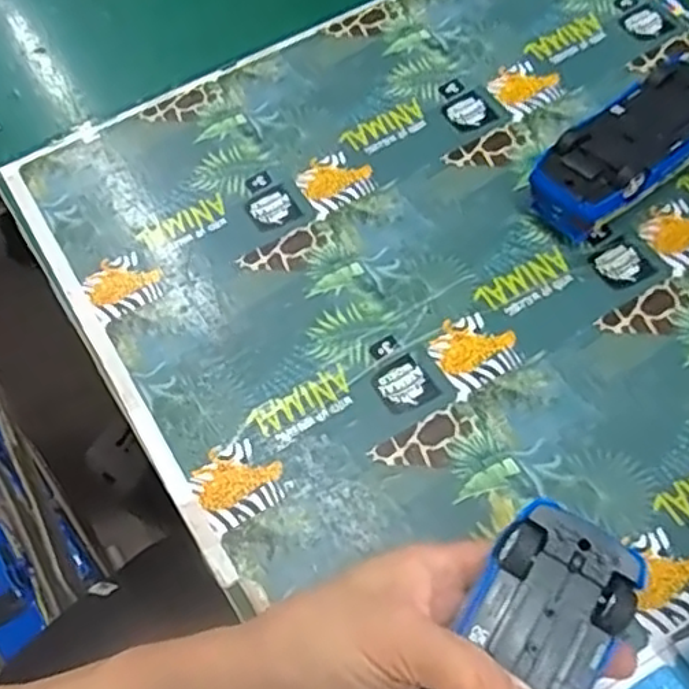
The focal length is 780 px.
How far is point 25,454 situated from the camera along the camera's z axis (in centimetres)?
80.2

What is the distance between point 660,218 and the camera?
0.475 m

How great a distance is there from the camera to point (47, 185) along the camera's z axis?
485 mm

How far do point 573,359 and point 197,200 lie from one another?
23.9 cm

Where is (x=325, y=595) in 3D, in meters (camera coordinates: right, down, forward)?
(-0.008, 0.095, 0.294)

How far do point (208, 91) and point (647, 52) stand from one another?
29.4 cm

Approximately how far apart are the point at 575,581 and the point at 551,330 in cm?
16.3

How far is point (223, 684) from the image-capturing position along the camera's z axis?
0.926 feet

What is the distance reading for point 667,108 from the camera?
46.2cm

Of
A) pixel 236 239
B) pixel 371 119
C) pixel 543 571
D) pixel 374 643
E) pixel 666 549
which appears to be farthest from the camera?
pixel 371 119

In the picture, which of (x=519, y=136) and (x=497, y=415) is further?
(x=519, y=136)

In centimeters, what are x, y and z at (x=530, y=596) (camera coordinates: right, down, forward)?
(7.0, 9.7, 30.4)

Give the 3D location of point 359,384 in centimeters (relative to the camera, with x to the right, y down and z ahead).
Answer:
(0.7, 2.1, 41.9)

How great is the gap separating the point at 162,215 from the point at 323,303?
0.120 metres

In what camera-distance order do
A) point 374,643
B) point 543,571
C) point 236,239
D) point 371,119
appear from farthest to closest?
1. point 371,119
2. point 236,239
3. point 543,571
4. point 374,643

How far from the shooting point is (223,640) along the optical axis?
0.295m

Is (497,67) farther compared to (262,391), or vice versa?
(497,67)

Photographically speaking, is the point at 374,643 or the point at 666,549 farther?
the point at 666,549

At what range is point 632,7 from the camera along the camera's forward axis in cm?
56.5

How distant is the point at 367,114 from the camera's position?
0.518 meters

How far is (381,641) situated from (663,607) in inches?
6.48

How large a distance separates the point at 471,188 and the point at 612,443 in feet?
0.575

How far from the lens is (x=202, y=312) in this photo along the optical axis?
43.9 cm
